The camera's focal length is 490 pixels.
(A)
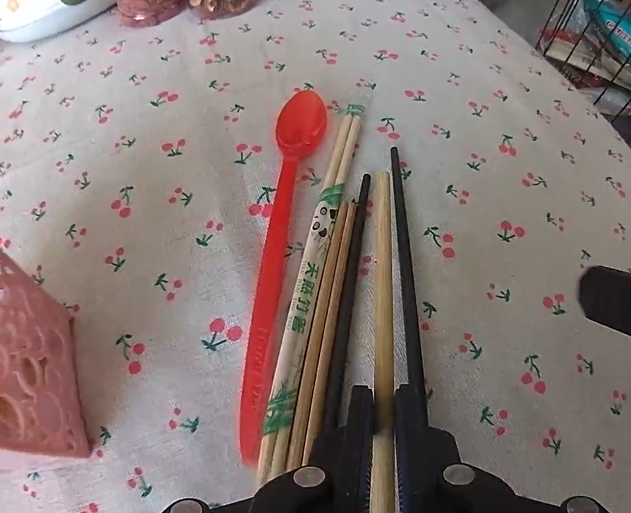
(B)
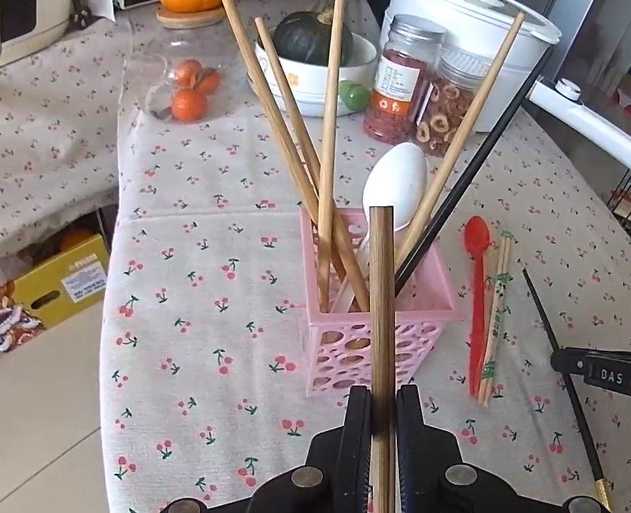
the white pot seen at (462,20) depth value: 37.1 centimetres
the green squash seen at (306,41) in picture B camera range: 41.9 centimetres
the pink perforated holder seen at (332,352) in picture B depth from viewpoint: 20.9 centimetres
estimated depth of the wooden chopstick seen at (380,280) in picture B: 10.4 centimetres
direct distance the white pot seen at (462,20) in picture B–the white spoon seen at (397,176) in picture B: 29.4 centimetres
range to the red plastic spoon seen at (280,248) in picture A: 17.9 centimetres
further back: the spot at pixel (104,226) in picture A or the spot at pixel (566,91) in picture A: the spot at pixel (566,91) in picture A
